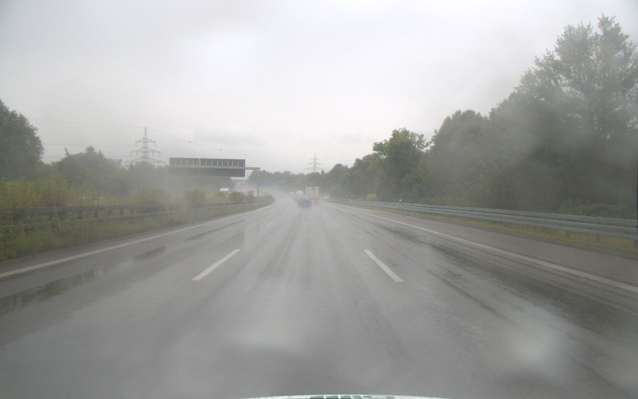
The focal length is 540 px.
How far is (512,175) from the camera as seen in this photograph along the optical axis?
1480 inches

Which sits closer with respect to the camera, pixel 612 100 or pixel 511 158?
pixel 612 100

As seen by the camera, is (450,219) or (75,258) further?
(450,219)

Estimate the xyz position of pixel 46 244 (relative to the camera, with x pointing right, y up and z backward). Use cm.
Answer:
(-733, -120, -1412)

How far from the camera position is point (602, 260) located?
13.5 metres

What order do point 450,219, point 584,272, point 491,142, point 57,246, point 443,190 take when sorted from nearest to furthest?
1. point 584,272
2. point 57,246
3. point 450,219
4. point 491,142
5. point 443,190

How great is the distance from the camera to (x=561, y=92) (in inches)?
1389

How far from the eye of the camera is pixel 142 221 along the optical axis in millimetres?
22665

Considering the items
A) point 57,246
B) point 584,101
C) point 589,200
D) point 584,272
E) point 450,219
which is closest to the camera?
point 584,272

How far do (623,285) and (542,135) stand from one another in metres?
26.6

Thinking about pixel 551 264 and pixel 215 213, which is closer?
pixel 551 264

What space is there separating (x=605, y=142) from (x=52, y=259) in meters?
36.3

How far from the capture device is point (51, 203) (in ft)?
52.3

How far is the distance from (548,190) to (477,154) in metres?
18.0

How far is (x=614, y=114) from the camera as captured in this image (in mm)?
30822

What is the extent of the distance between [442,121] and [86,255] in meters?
69.6

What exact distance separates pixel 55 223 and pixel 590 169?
124ft

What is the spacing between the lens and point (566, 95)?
111 ft

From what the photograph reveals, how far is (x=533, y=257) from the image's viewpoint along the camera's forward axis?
13.8 meters

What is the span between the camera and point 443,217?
114 feet

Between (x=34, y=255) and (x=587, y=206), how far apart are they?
30.7m

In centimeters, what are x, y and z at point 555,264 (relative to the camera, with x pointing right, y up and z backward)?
(541, -152, -1254)

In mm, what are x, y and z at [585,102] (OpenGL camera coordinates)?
(17070, 5816, -34991)
